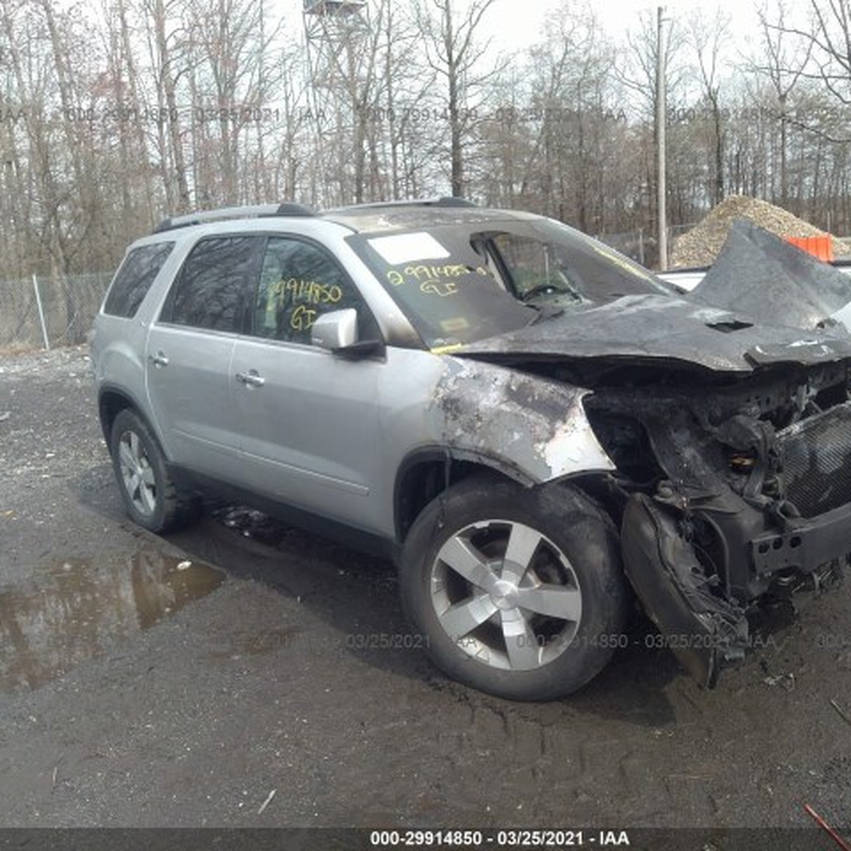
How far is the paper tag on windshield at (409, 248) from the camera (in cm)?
417.6
